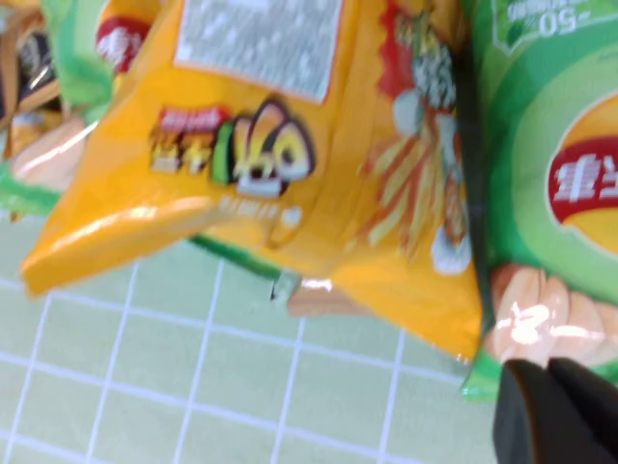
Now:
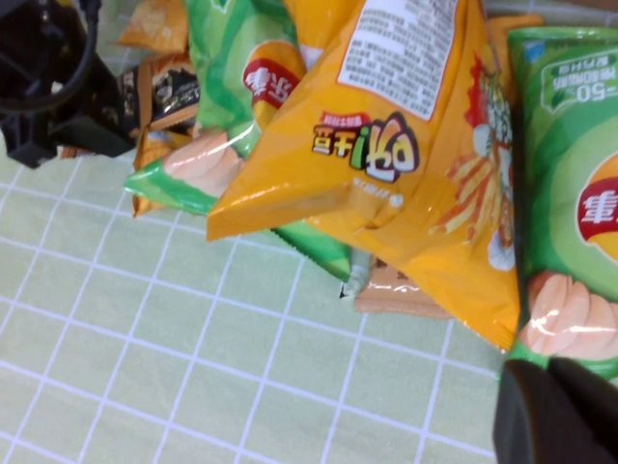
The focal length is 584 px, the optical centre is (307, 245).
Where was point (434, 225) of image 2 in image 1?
[352, 238]
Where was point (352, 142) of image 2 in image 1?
[210, 148]
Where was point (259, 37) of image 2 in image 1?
out of view
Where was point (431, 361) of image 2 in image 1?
[384, 368]
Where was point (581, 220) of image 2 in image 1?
[554, 197]
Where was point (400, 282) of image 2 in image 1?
hidden
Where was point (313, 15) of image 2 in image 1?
out of view
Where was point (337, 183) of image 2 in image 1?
[195, 208]
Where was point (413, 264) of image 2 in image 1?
[339, 277]
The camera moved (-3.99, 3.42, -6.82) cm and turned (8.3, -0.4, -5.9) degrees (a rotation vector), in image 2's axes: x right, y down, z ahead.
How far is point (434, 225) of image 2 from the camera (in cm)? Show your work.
In image 1: (352, 238)
Lens distortion: small
Corrected for the turn = (352, 238) rotated by (-8.3, 0.4, 5.9) degrees = (353, 328)
Shift in y = 328 - 225 = 103 px
Pixels from centre = 328 - 245 = 83 px
Depth = (focal length * move down - pixels from centre * move ahead) / shift = (584 * 3.42 - 83 * (-6.82)) / 103 = (1997.28 - (-566.06)) / 103 = 2563.34 / 103 = 24.9 cm
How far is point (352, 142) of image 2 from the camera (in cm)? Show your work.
In image 1: (210, 148)
Lens distortion: small
Corrected for the turn = (210, 148) rotated by (-8.3, 0.4, 5.9) degrees = (222, 224)
Shift in x = 222 - 352 = -130 px
Pixels from centre = 222 - 307 = -85 px
Depth = (focal length * move right - pixels from centre * move ahead) / shift = (584 * (-3.99) - (-85) * (-6.82)) / (-130) = (-2330.16 - 579.7) / (-130) = -2909.86 / (-130) = 22.4 cm
